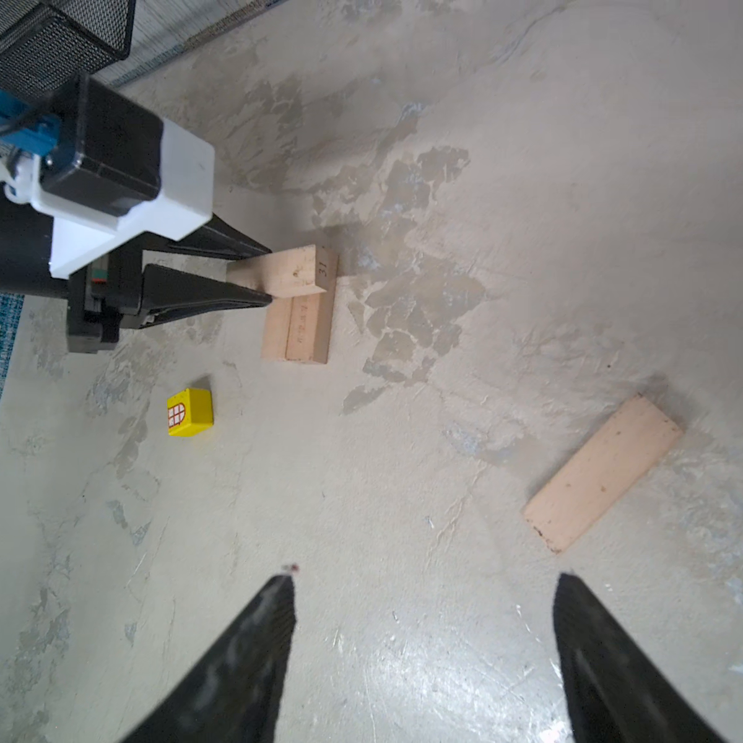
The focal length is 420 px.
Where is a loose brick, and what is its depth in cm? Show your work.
Pixel: (602, 472)
Edge pixels: (537, 532), (663, 411)
Span in pixels = √((663 − 537)² + (532 − 411)²) = 175 px
Physical span ≈ 7.4 cm
Distance from the camera = focal length × physical span / span in pixels = 420 × 7.4 / 175 = 17.8 cm
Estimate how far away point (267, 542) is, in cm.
28.8
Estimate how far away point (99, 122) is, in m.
0.139
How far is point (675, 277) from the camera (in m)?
0.196
